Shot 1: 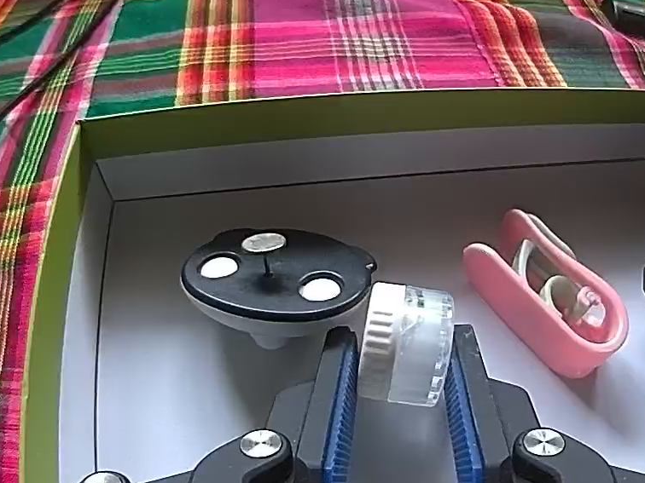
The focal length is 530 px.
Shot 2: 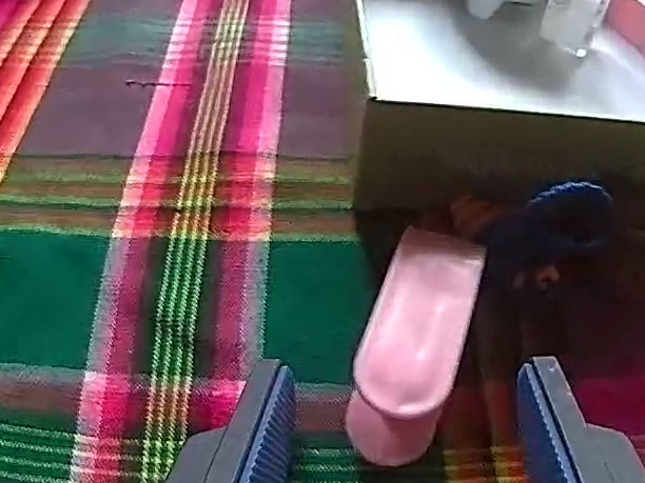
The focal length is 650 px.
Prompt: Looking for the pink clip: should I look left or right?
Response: right

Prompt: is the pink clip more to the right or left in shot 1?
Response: right

